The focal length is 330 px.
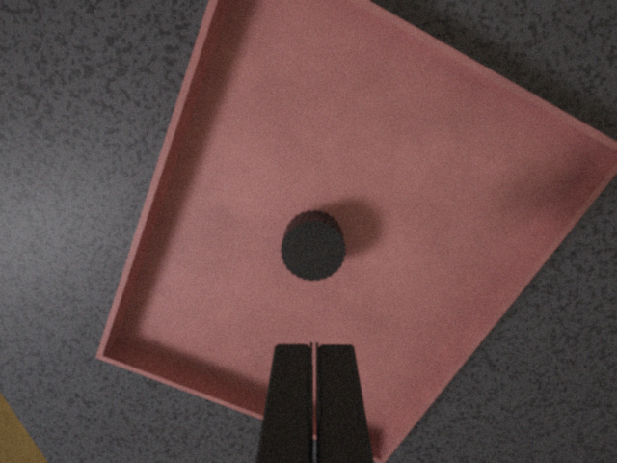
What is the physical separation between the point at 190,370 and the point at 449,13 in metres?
0.306

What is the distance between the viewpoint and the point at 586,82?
0.198 metres

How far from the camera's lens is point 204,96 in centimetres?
20.3

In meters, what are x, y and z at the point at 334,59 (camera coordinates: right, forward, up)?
(0.015, 0.194, 0.101)

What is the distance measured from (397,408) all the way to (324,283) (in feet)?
0.444

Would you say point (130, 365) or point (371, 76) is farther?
point (130, 365)

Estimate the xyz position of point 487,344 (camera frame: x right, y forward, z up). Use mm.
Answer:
(141, 262, -89)

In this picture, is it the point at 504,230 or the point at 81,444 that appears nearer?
the point at 504,230

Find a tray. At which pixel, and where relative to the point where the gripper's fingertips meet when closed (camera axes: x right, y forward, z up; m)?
[368,155], offset (0.036, 0.084, 0.100)

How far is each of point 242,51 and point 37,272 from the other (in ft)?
0.726

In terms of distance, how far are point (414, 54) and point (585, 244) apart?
17.8 cm

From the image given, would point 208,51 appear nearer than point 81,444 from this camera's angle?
Yes

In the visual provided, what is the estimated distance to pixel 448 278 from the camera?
24.0cm

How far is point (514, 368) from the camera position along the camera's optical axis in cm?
27.0

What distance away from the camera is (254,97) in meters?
0.202

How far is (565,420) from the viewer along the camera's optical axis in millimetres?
287

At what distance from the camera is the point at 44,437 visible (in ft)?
1.012

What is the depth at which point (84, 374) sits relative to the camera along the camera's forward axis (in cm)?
28.2

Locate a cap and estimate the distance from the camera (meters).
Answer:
(313,246), 0.208 meters
